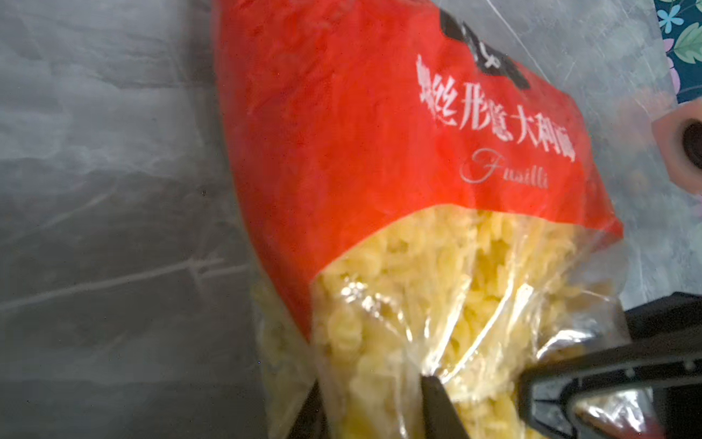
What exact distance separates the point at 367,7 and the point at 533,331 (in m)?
0.109

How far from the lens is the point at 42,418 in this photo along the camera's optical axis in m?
0.093

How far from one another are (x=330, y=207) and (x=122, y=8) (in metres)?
0.088

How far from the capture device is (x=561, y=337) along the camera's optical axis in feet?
0.412

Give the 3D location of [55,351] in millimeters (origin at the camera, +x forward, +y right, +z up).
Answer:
(95, -70, -29)

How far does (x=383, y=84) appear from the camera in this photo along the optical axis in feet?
0.291

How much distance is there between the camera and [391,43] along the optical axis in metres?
0.093

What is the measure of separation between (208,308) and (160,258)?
0.019 meters

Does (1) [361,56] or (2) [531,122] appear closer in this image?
(1) [361,56]

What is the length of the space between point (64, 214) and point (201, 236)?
0.032 m

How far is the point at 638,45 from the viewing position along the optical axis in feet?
1.185

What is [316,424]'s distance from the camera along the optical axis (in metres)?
0.078

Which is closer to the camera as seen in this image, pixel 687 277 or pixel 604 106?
pixel 604 106

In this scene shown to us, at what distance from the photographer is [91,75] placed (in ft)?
0.336

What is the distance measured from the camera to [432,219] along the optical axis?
0.088 m

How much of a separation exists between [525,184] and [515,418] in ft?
0.231

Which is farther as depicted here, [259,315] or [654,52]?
[654,52]

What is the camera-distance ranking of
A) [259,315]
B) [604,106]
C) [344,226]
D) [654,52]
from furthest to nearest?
[654,52], [604,106], [259,315], [344,226]

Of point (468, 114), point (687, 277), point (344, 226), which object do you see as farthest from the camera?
point (687, 277)

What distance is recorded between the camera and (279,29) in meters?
0.089

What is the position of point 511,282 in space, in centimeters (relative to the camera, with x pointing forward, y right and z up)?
(11.0, 5.0, -1.8)

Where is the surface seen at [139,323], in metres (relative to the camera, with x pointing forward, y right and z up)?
(0.104, -0.056, -0.025)

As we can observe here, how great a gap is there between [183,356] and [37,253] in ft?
0.140
